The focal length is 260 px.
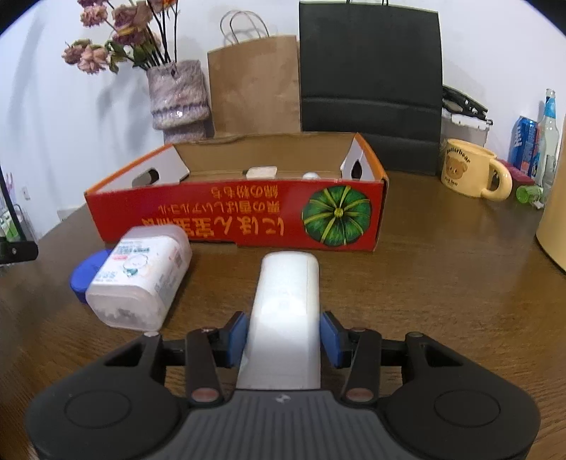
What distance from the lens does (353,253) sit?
0.238m

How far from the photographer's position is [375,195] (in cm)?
20.1

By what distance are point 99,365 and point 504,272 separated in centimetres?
31.1

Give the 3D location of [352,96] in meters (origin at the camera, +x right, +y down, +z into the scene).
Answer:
(0.119, -0.276, 0.387)

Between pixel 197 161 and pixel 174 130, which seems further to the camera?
pixel 174 130

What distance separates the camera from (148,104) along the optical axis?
571 millimetres

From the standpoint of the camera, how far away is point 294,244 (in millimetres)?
244

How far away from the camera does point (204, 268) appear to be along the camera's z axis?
0.761 feet

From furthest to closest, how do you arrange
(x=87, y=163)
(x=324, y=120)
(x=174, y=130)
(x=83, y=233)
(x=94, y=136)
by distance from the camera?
1. (x=87, y=163)
2. (x=94, y=136)
3. (x=174, y=130)
4. (x=324, y=120)
5. (x=83, y=233)

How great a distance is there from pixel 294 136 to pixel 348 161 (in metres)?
0.096

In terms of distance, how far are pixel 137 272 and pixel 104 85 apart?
80.0cm

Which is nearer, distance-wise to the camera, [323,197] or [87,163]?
[323,197]

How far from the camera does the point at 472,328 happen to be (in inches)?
6.11

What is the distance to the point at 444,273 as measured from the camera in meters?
0.207

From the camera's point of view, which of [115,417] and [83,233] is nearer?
[115,417]

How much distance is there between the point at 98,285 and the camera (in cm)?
15.4

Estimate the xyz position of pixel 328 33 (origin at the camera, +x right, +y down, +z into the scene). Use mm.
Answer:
(77, -384, 329)

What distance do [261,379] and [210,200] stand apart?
0.171 m

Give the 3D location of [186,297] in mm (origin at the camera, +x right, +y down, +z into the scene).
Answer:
(-79, 34, 202)

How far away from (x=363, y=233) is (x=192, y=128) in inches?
18.42

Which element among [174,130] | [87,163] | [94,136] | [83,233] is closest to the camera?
[83,233]

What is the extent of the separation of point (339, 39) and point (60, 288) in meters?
0.548

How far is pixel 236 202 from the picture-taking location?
224 mm
